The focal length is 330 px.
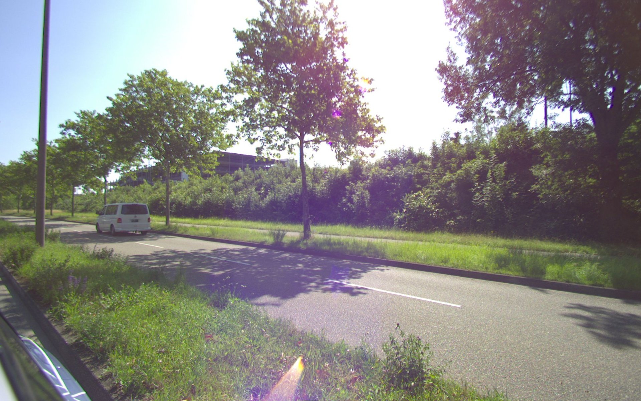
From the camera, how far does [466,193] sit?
2282 cm

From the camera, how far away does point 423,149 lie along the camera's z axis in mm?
29994

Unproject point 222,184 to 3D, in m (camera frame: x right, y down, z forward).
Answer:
(-13.99, -2.18, 49.96)

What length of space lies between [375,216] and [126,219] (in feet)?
54.4

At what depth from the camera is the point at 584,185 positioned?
628 inches

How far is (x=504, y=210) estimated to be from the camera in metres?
19.8

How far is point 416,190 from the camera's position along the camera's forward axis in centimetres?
2602

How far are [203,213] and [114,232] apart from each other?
22.0 m

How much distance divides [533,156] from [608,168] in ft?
25.8

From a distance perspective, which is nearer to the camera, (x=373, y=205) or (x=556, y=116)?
(x=556, y=116)

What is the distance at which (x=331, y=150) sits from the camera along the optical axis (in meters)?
17.2

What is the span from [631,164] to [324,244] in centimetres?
1405

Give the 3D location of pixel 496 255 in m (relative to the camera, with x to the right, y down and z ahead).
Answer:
(5.43, 1.64, 9.99)

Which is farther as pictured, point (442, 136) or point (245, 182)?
point (245, 182)

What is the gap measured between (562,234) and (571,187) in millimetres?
2393

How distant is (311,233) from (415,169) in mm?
17740

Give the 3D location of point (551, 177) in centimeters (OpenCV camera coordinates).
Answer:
(1133, -100, 1599)

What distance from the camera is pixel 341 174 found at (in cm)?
3088

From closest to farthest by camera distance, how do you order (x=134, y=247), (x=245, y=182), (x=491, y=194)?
1. (x=134, y=247)
2. (x=491, y=194)
3. (x=245, y=182)

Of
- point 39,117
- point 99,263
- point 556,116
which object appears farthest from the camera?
point 556,116

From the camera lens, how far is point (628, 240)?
14.9m

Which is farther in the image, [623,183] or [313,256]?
[623,183]

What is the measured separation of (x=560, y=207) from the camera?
18289 millimetres
